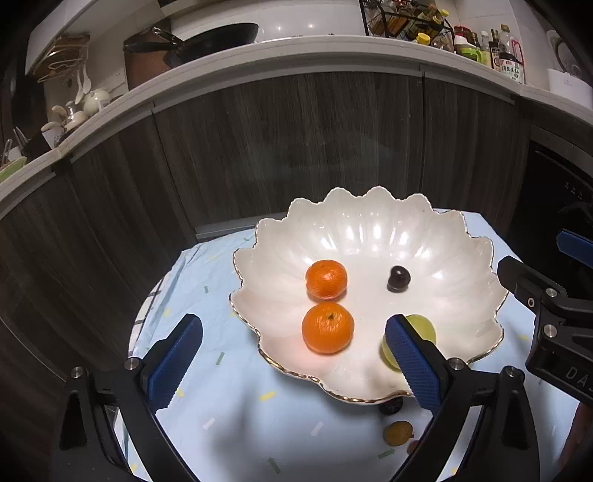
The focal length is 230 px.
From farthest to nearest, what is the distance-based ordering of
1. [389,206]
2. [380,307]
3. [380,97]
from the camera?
[380,97] > [389,206] > [380,307]

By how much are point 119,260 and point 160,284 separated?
0.467 metres

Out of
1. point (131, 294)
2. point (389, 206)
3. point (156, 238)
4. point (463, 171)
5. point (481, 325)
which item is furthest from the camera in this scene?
point (131, 294)

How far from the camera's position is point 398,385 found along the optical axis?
145 mm

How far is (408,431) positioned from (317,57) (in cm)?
54.7

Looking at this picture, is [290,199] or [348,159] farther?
[290,199]

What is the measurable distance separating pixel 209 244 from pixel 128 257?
1.469 ft

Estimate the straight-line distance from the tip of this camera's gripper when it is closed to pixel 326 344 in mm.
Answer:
76

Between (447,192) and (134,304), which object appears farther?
(134,304)

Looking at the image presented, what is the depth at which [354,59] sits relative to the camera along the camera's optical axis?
1.036ft

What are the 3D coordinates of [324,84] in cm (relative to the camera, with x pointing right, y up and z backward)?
(6.0, 32.6, -35.3)

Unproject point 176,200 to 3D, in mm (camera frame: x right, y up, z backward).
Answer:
(-287, 126, -496)

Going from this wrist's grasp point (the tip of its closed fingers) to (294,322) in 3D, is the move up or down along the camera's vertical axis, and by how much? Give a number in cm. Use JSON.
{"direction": "down", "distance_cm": 3.8}

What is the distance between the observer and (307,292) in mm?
264

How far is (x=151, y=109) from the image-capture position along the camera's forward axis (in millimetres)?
352

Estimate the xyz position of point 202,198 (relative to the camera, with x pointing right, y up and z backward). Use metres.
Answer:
(-0.217, 0.126, -0.500)

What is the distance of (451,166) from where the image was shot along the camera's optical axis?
449 mm

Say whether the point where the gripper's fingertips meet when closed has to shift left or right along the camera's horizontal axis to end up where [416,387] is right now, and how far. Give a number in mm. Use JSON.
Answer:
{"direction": "right", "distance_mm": 49}

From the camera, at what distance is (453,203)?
1.685 ft

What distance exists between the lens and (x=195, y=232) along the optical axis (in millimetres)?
556

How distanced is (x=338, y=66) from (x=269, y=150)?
0.232 meters

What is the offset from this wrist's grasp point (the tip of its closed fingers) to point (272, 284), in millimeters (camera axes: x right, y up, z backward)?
(-23, -1, -122)

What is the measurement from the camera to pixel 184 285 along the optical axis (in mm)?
299

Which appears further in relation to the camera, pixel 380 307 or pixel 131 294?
pixel 131 294

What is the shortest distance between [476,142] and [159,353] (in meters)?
0.698

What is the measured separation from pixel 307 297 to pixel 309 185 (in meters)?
0.307

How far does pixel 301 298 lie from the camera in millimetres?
256
